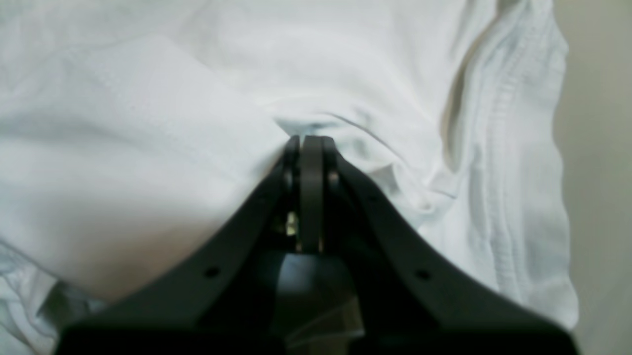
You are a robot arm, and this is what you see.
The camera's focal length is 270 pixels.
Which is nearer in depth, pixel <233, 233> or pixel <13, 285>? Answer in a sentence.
Pixel <233, 233> is closest.
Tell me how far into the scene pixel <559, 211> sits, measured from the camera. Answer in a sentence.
Its depth is about 14.0cm.
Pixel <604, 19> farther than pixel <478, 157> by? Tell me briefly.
Roughly 2.1cm farther from the camera.
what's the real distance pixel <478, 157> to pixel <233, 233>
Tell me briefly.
12.3cm or so.
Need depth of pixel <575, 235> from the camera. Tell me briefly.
About 14.6cm from the camera.
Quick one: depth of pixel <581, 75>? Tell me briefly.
About 15.1cm from the camera.
